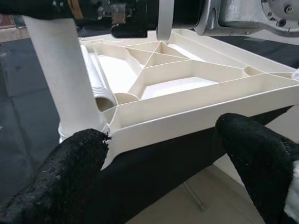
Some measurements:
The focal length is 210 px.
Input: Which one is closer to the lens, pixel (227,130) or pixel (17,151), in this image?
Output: pixel (227,130)
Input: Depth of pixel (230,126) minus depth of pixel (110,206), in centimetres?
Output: -17.1 centimetres
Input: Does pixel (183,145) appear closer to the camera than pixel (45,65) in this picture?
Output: no
